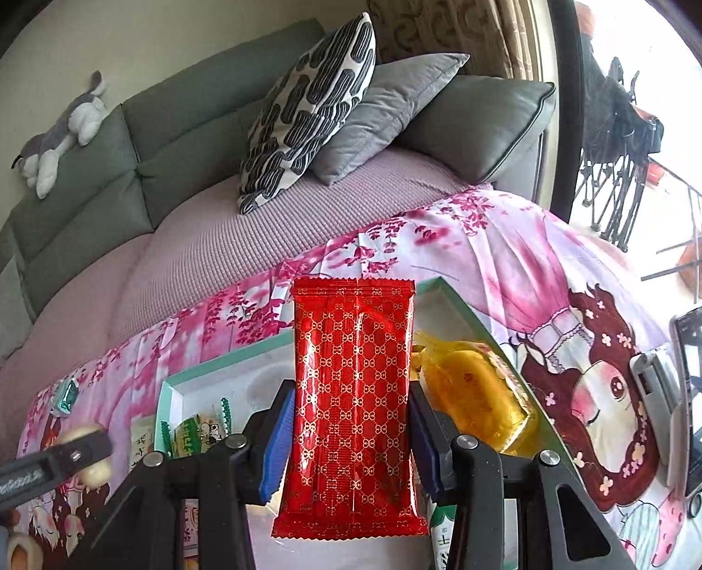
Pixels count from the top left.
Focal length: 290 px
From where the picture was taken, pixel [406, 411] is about 9.4 centimeters away.
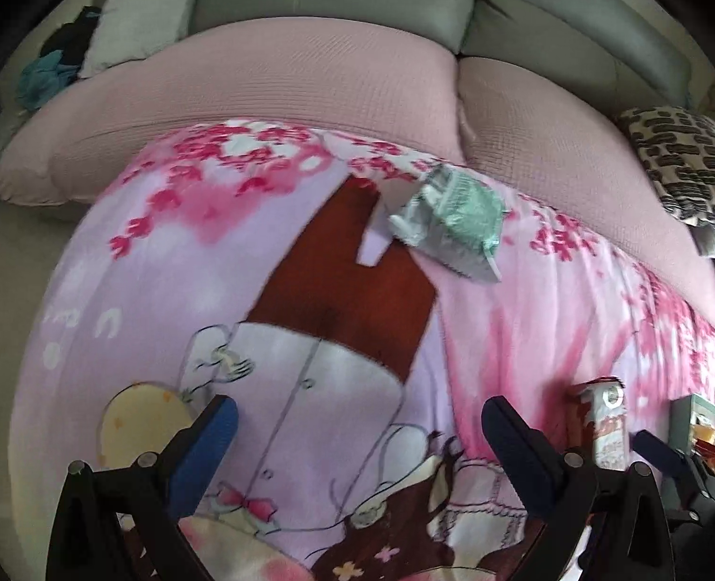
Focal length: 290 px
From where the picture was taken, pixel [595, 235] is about 20.9 centimeters away.
